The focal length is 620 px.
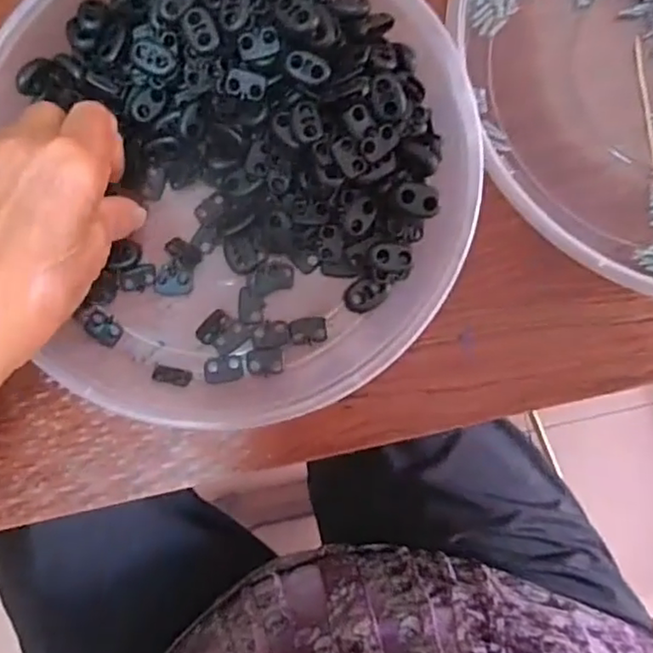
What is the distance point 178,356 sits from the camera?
295 mm

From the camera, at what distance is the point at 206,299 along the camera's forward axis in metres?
0.299

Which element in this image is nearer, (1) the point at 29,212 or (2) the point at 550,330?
(1) the point at 29,212

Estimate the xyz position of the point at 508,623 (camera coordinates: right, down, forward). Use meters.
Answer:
(0.085, 0.143, 0.332)

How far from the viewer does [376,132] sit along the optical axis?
27.5 cm

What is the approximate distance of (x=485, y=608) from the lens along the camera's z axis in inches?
13.34

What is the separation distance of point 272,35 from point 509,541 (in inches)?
12.26

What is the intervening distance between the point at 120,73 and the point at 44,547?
11.23 inches

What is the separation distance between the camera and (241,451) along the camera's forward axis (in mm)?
294

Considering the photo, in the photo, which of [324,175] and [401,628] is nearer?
[324,175]

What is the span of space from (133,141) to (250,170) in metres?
0.060

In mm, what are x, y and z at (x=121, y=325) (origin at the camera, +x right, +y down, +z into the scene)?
(-102, -1, 295)

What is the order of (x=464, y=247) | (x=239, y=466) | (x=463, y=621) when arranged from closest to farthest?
(x=464, y=247), (x=239, y=466), (x=463, y=621)

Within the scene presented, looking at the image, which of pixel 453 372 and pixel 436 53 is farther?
pixel 453 372

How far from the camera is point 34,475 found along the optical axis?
29.4cm

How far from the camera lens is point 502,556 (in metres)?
0.393

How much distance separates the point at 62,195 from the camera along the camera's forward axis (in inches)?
8.39

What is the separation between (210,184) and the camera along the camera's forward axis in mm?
301

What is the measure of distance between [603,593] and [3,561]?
361mm

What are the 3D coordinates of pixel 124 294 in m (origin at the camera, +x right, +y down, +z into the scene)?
(-0.101, -0.017, 0.296)

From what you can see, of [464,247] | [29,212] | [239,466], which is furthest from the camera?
[239,466]

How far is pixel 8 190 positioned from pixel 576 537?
1.258 ft

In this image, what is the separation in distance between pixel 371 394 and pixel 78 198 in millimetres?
160
